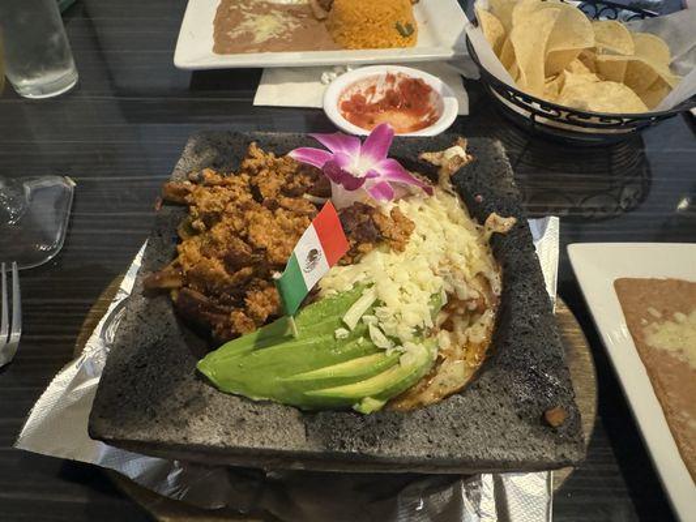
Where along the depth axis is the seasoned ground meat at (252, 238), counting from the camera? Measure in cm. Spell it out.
thirty-seven centimetres
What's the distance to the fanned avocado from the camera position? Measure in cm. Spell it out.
thirty-five centimetres
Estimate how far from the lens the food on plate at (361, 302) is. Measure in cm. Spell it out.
thirty-five centimetres
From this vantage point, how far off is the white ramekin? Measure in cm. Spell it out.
sixty-three centimetres
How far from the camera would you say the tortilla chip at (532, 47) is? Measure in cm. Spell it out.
sixty-one centimetres
